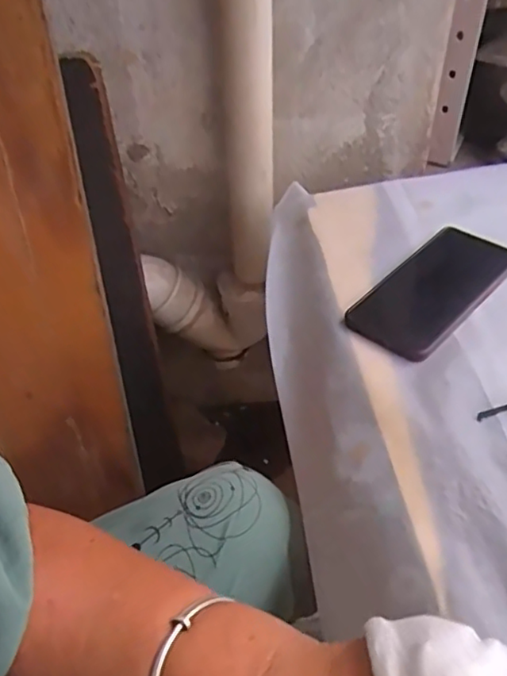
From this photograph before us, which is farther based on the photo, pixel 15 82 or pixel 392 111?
pixel 392 111

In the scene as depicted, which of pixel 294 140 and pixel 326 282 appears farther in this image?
pixel 294 140

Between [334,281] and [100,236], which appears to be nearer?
[334,281]

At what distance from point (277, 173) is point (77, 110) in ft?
0.744

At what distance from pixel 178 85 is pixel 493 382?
0.435 meters

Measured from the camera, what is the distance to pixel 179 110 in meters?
0.659

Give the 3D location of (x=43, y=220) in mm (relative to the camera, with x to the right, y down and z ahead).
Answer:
(-217, -121, 638)

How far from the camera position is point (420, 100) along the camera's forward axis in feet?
2.157

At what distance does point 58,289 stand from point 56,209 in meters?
0.095

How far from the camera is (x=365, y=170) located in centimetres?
70.6

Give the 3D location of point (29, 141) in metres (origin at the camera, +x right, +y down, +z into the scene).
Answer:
(-0.210, -0.184, 0.584)

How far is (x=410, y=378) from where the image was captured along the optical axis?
450 millimetres

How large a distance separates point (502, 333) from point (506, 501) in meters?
0.156

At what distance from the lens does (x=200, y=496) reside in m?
0.429

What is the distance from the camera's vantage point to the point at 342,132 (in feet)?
2.249

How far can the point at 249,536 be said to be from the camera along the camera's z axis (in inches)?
16.42

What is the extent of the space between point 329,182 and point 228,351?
0.256 m

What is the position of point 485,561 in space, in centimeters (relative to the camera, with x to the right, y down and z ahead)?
(13.6, 13.1, 34.3)

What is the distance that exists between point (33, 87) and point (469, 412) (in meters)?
0.461

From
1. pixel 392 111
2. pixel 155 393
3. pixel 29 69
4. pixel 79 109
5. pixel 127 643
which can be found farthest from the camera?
pixel 155 393

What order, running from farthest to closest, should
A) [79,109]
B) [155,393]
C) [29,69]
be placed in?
[155,393], [79,109], [29,69]

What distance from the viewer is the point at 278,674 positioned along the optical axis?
0.223 m

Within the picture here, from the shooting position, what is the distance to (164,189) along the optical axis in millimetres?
722
